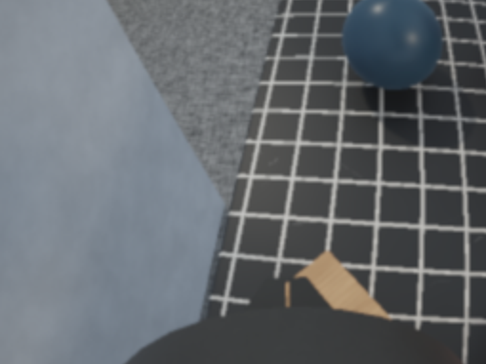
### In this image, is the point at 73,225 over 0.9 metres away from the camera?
Nope

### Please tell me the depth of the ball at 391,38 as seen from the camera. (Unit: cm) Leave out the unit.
22.7

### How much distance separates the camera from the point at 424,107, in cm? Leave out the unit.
26.4

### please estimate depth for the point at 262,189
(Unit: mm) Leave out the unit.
262

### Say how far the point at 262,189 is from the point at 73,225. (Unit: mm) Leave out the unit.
346

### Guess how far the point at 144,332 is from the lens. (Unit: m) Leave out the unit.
0.691

